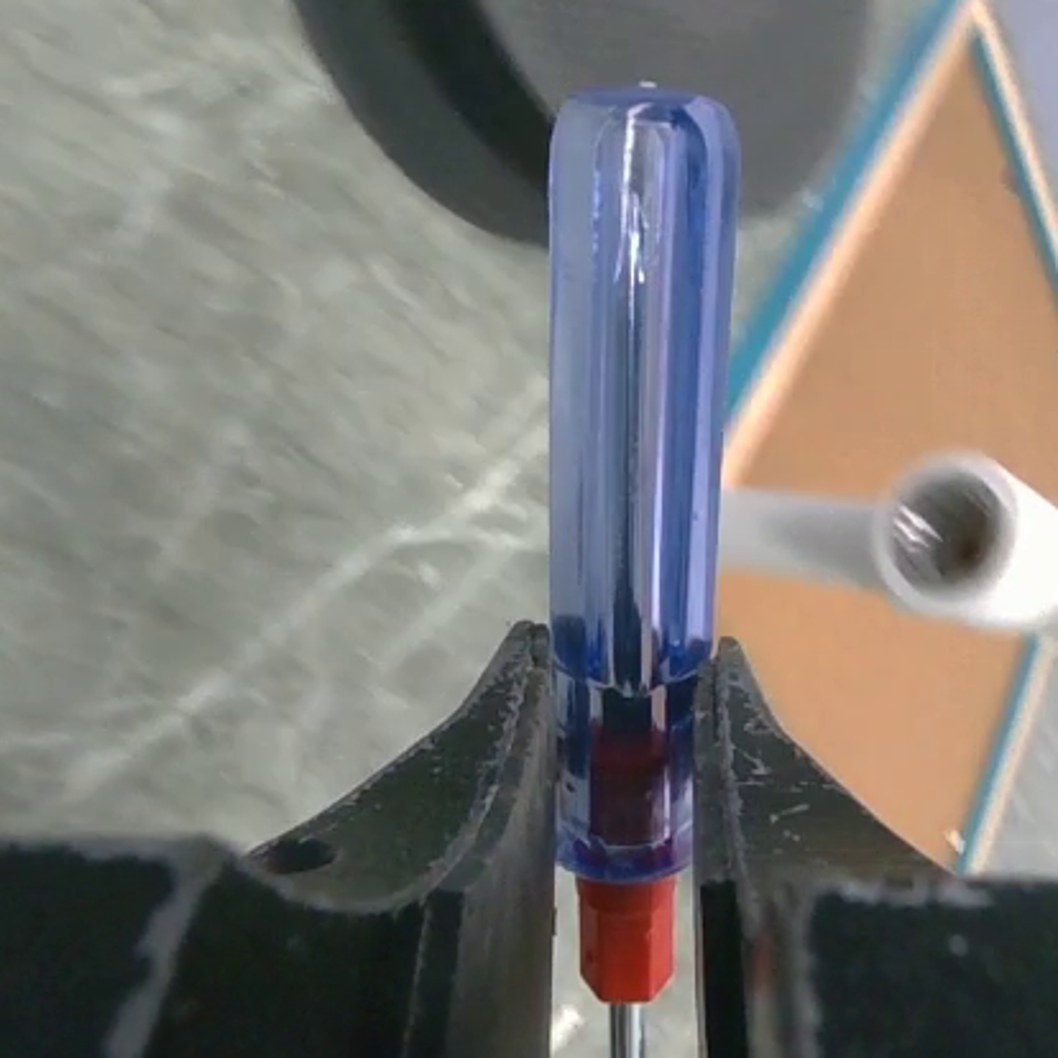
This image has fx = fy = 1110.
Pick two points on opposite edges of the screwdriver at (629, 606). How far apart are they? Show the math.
True size ≈ 1.9 cm
Edges: (550, 606), (714, 606)
Size in the image = 714 - 550 = 164 px
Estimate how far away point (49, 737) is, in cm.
24.7
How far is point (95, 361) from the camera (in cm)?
25.1
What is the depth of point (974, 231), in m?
0.591
